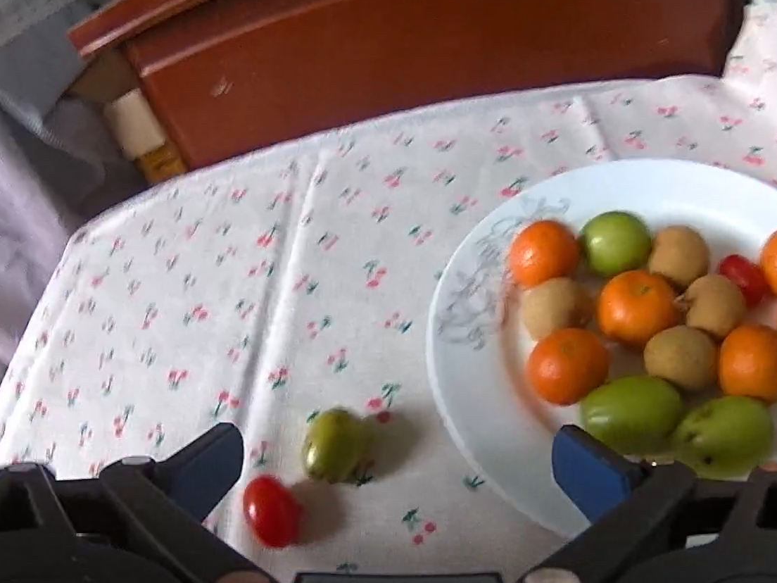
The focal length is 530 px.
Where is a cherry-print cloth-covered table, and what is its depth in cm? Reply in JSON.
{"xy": [207, 313], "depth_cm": 29.1}
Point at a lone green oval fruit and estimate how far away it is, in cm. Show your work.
Position in the image: (334, 445)
Edges: (327, 480), (345, 409)
Size in the image = sqrt((345 - 327)^2 + (480 - 409)^2) = 73 px
Actual size: about 2.9 cm
Distance = focal length * actual size / size in the image = 530 * 2.9 / 73 = 21.1 cm
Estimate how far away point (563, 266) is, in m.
0.21
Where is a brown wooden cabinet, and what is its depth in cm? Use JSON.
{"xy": [426, 24], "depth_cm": 30.4}
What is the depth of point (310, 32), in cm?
30.9
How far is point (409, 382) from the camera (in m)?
0.22
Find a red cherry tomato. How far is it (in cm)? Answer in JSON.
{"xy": [272, 512], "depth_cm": 18.4}
